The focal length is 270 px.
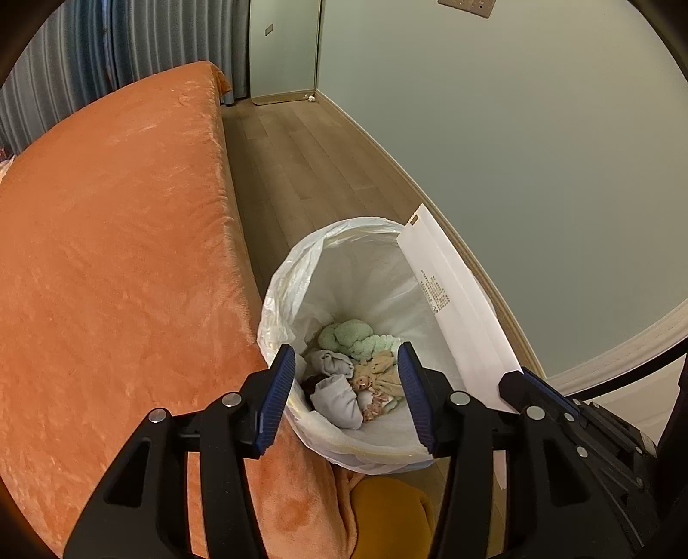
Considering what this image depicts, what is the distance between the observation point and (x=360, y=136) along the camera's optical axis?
1.358 m

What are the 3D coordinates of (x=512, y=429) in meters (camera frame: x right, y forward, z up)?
(0.054, 0.062, -0.048)

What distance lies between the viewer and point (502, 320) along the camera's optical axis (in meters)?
0.855

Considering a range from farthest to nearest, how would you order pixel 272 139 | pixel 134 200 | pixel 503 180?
pixel 272 139
pixel 503 180
pixel 134 200

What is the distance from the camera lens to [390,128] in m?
1.134

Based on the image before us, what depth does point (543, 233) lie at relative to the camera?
2.100 feet

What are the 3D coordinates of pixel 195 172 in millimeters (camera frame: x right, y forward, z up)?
(-256, 377, 183)

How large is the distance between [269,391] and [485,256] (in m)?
0.992

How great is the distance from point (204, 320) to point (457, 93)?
102.1 centimetres

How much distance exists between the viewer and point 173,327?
239 millimetres

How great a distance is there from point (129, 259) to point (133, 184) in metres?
0.187

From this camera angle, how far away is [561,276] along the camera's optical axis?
24.19 inches

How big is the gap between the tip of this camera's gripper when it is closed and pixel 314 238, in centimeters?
16.9

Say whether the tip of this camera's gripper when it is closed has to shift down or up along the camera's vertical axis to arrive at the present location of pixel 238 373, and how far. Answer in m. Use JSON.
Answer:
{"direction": "down", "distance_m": 0.057}

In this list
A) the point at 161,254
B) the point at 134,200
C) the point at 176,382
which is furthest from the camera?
the point at 134,200

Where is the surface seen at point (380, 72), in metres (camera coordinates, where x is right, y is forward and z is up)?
(0.179, 1.009, 1.023)

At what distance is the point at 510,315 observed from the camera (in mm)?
824

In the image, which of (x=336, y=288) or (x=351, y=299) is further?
(x=351, y=299)

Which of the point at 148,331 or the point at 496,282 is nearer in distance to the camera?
the point at 148,331

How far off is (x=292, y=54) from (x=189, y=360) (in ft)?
6.725

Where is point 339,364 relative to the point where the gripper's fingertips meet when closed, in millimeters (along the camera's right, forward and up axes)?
(-7, 251, -93)

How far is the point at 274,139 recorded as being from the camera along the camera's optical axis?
1.289 metres

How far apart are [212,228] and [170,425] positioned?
31.0 cm

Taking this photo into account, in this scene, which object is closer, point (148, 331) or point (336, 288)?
point (148, 331)

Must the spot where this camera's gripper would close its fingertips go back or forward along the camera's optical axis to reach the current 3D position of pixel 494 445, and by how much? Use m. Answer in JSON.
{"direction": "back", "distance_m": 0.069}

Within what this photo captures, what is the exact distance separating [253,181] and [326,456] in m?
1.131

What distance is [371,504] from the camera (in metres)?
0.246
